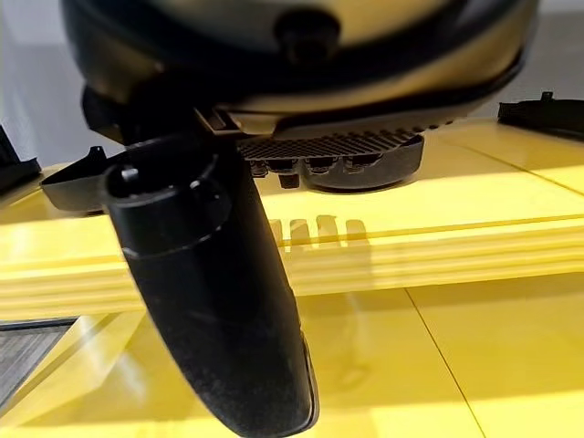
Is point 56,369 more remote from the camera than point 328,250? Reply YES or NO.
YES
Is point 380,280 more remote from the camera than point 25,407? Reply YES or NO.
NO
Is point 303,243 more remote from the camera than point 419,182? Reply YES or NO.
NO
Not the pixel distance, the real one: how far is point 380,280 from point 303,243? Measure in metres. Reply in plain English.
Point 303,243 lies at a distance from point 380,280 of about 0.067 meters.
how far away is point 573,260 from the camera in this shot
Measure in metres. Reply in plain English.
The z-distance from the camera to point 573,260 is 0.203 meters.
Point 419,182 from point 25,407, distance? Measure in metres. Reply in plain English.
The vector from point 419,182 to point 25,407 has a length of 0.803 meters.
